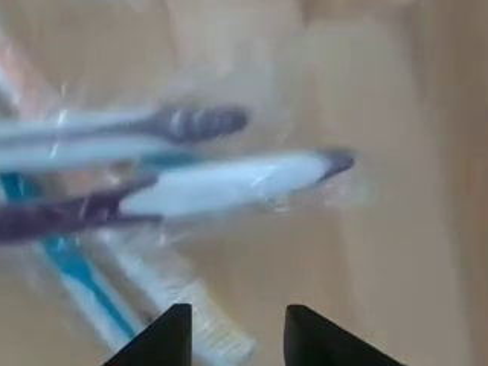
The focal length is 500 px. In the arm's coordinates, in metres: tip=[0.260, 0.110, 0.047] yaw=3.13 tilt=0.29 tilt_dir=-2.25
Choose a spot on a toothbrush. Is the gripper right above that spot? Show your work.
Toothbrush: pixel (208, 189)
Where the gripper would land: (191, 271)
Offset right in the image ≈ 0.002 m
Offset up in the image ≈ 0.028 m
Image right, in the arm's axes = (cos(yaw), sin(yaw)) = (cos(3.13), sin(3.13)) = (-1.000, 0.012)
Image up, in the arm's axes = (-sin(yaw), cos(yaw)) = (-0.012, -1.000)
Move = offset right · image right + offset up · image up = 0.002 · (-1.000, 0.012) + 0.028 · (-0.012, -1.000) = (-0.002, -0.028) m
Target = tip + move = (0.260, 0.110) + (-0.002, -0.028) = (0.258, 0.082) m
Distance to move = √((-0.002)² + (-0.028)²) = 0.028 m
Lined up (within 0.02 m)? 0.028 ≥ 0.02, so no
